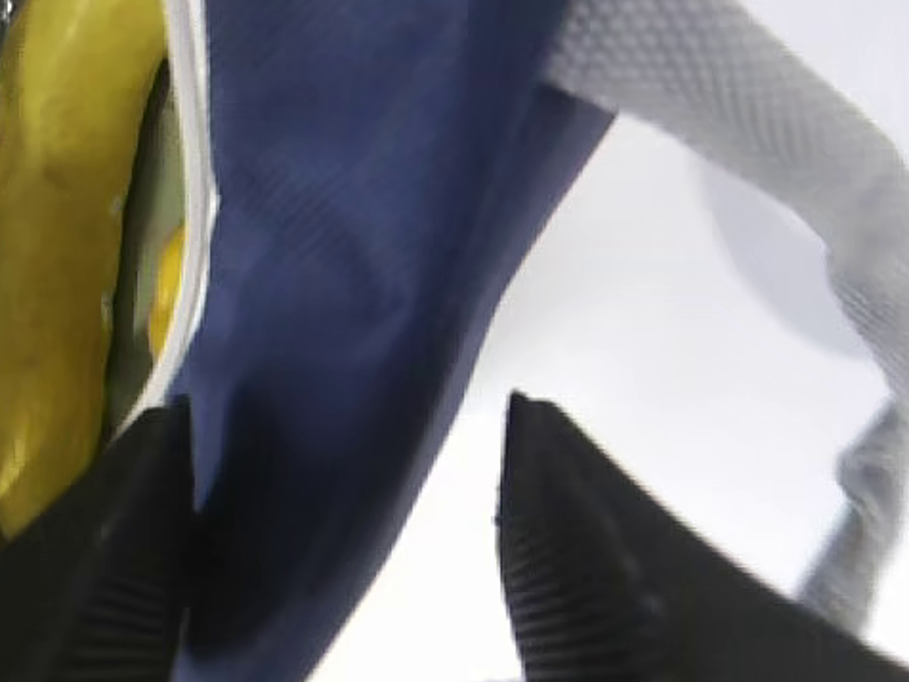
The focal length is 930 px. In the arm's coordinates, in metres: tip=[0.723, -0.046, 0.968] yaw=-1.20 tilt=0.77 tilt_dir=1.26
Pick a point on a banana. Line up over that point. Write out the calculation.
Banana: pixel (62, 283)
Spot straight below the gripper: (683, 374)
Offset right in the picture ≈ -0.133 m
Offset up in the picture ≈ 0.025 m
Picture right, in the arm's axes = (cos(yaw), sin(yaw)) = (cos(-1.20), sin(-1.20)) = (0.362, -0.932)
Picture up, in the arm's axes = (-sin(yaw), cos(yaw)) = (0.932, 0.362)
Move = offset right × picture right + offset up × picture up = -0.133 × (0.362, -0.932) + 0.025 × (0.932, 0.362) = (-0.025, 0.133) m
New position = tip + move = (0.723, -0.046) + (-0.025, 0.133) = (0.698, 0.087) m
Length of the move = √((-0.025)² + 0.133²) = 0.135 m
Lined up already (within 0.02 m)? 0.135 ≥ 0.02, so no
